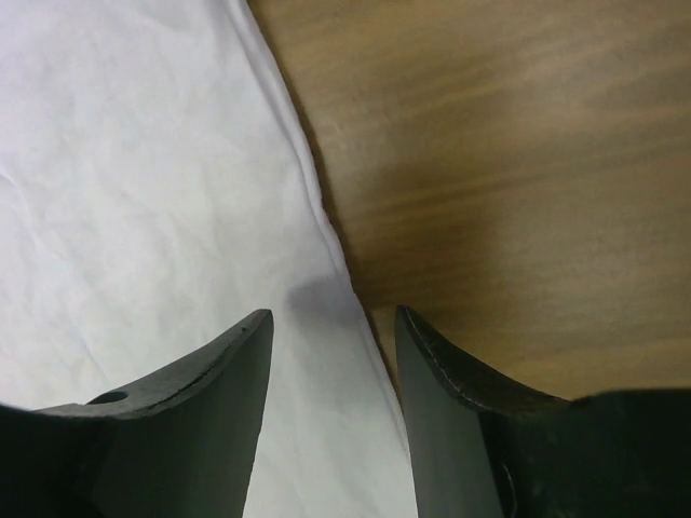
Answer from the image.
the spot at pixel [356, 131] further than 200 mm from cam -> No.
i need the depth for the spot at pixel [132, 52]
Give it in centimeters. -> About 14.6 cm.
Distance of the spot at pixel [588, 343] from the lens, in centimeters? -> About 14.2 cm.
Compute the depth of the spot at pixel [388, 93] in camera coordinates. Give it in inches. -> About 5.2 in.
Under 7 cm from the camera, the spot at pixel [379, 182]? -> No.
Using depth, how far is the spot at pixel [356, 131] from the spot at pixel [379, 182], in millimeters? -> About 18 mm.
